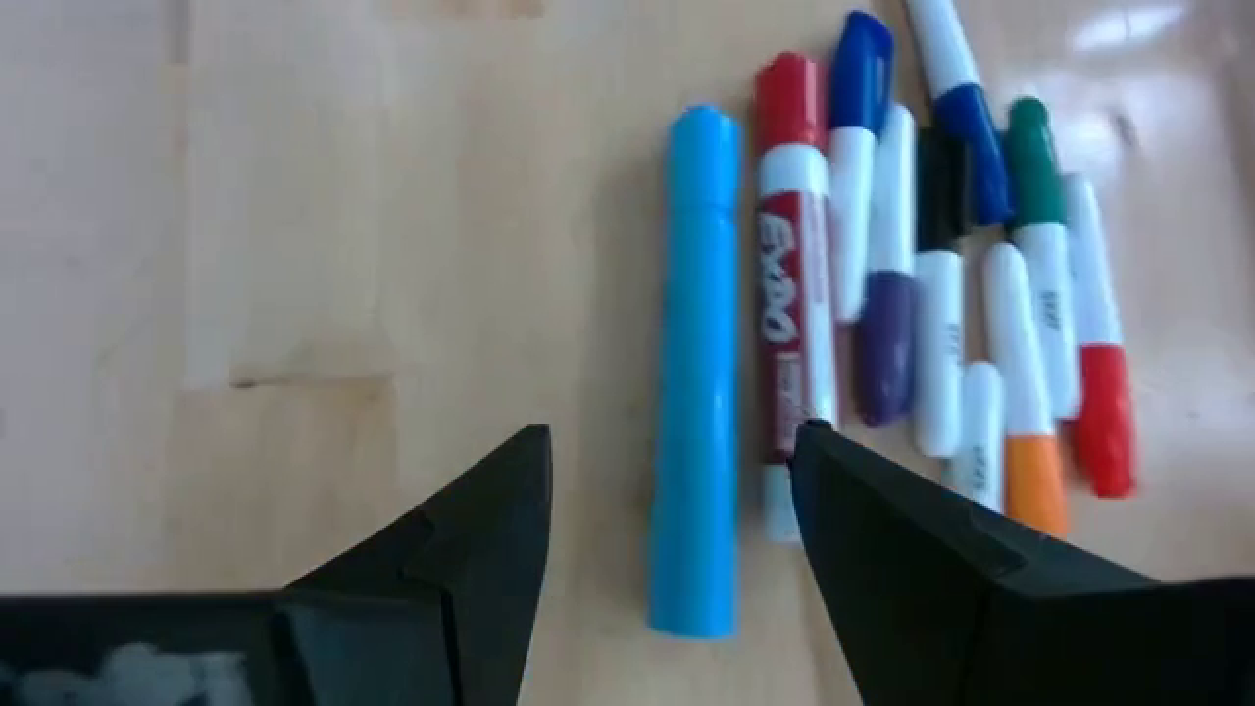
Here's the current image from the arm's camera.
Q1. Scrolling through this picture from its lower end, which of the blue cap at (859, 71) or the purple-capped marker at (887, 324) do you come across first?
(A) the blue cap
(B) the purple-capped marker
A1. (B)

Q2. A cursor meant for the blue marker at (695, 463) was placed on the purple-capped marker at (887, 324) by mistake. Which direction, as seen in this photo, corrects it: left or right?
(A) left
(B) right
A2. (A)

